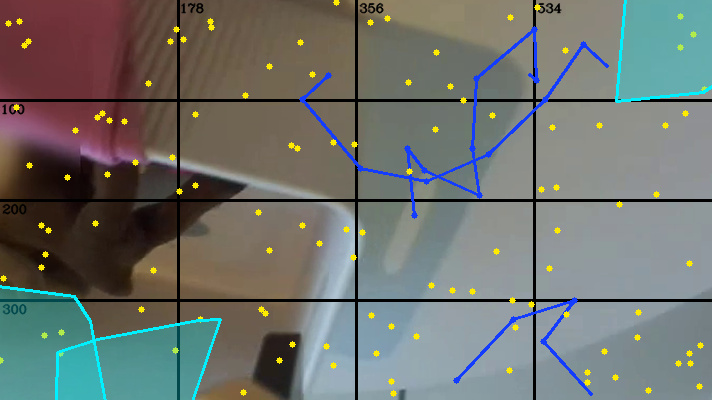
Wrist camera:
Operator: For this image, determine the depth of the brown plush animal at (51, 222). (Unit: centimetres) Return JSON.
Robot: {"value_cm": 48.6}
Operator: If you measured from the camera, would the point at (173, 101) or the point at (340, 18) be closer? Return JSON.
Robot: {"value": "point at (173, 101)"}
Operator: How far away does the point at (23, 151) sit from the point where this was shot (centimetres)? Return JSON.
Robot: {"value_cm": 49.2}
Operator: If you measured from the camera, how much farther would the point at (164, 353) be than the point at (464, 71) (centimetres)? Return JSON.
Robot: {"value_cm": 8.7}
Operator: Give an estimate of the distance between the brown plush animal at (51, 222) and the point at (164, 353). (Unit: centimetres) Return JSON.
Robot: {"value_cm": 13.6}
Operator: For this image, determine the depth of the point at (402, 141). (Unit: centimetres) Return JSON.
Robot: {"value_cm": 52.3}
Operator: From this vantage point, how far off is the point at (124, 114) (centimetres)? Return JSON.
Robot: {"value_cm": 31.8}
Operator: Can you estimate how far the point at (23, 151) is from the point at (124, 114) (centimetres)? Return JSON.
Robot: {"value_cm": 20.8}
